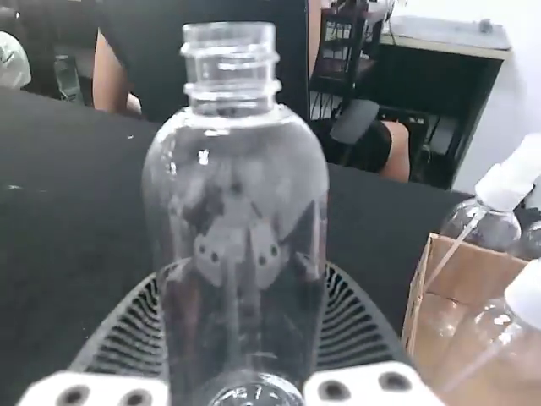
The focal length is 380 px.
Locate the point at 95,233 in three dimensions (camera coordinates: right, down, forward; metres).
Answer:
(-0.137, 0.029, 0.312)

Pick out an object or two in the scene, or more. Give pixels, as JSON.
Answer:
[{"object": "clear bottle", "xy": [237, 194]}]

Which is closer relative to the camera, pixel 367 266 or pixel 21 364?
pixel 21 364

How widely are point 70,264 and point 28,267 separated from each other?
0.100 ft

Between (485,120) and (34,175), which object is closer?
(34,175)

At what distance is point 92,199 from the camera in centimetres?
34.8

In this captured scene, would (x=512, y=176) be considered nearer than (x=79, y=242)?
Yes

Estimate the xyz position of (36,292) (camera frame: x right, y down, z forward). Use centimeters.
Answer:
(-15.8, 6.5, 26.6)

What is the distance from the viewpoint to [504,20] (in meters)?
1.673

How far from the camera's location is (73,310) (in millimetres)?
254

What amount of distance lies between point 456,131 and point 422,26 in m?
0.578

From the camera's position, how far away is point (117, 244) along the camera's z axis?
30.4cm

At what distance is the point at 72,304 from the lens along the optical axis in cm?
25.8

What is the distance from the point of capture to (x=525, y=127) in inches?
71.28

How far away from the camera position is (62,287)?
26.9 centimetres

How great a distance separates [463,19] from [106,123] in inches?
73.28

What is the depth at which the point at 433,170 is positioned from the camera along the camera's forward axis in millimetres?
1983

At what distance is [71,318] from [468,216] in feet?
0.894
